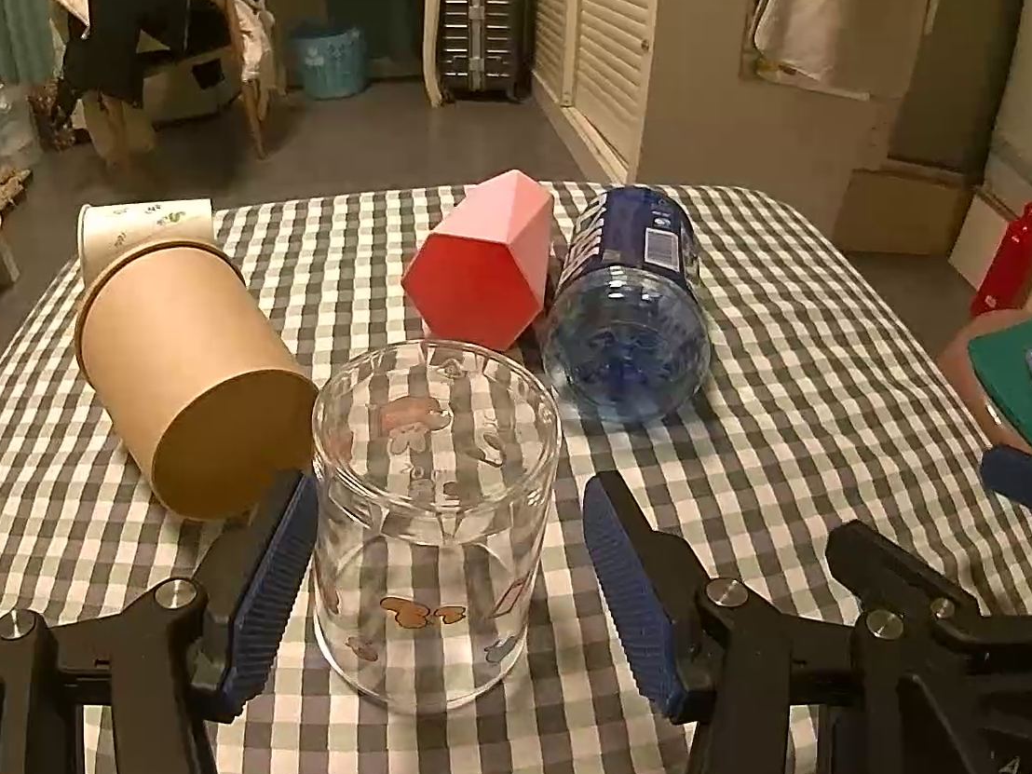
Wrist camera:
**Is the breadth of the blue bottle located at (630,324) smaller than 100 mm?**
Yes

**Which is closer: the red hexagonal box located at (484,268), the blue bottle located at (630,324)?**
The blue bottle

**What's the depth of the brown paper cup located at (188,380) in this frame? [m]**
0.174 m

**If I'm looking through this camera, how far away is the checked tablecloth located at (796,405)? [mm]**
248 mm

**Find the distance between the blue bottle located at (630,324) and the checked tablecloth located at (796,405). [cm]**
11.3 cm

